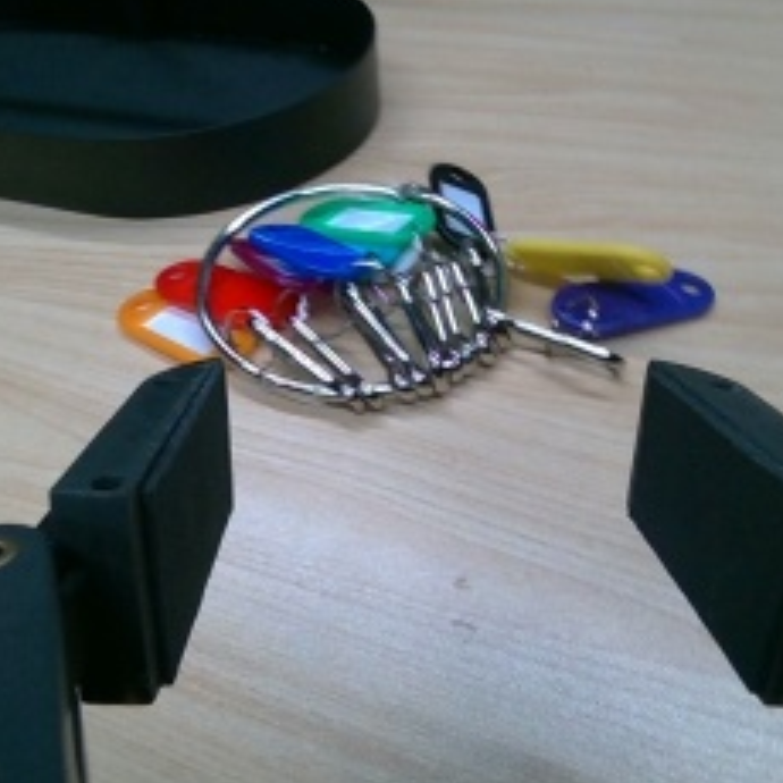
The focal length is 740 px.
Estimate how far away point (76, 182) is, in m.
0.253
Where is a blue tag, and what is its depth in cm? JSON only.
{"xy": [597, 311], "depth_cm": 19.8}
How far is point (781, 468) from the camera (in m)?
0.073
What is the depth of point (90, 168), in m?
0.247
